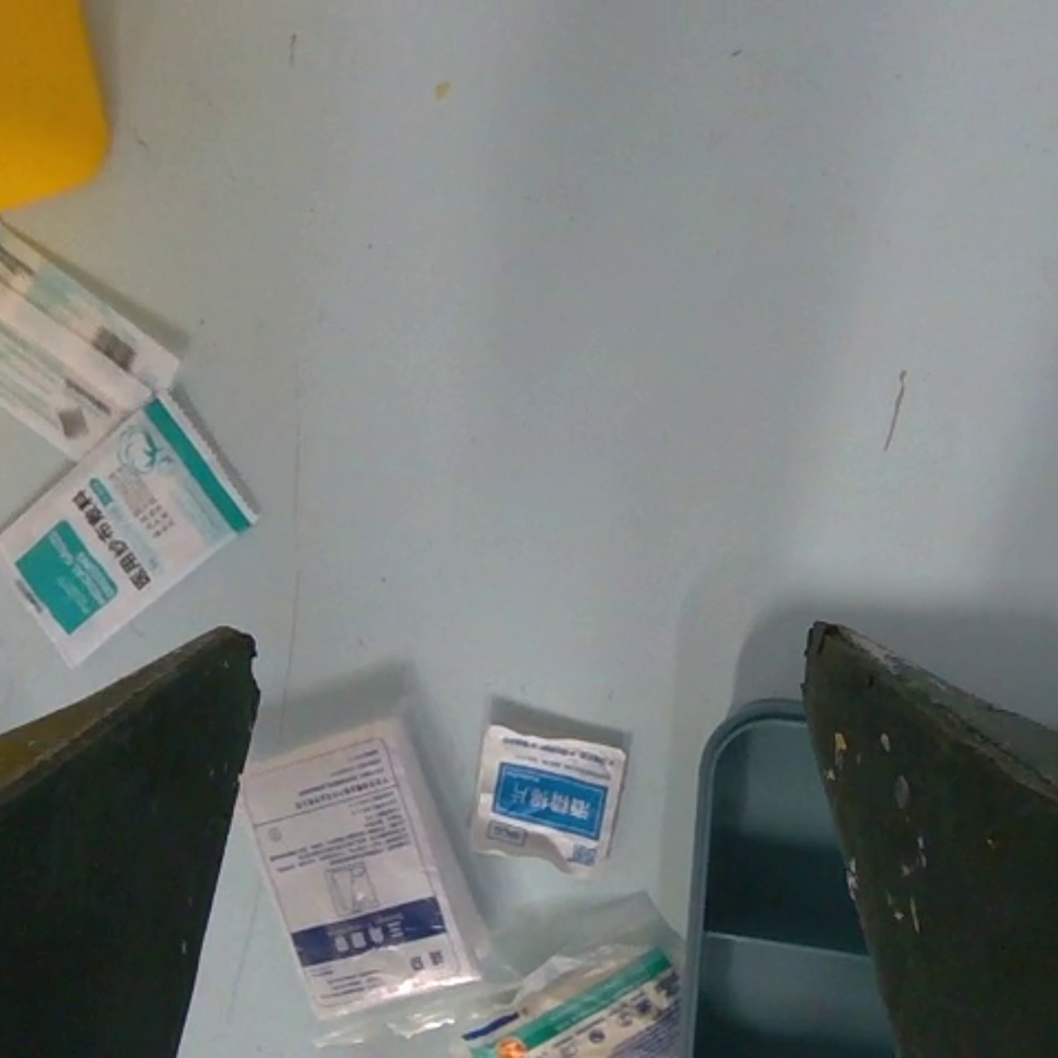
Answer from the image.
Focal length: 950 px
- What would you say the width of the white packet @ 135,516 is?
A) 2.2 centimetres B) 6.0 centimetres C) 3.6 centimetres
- B
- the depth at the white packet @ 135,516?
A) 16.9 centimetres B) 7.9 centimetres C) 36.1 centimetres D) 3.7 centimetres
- C
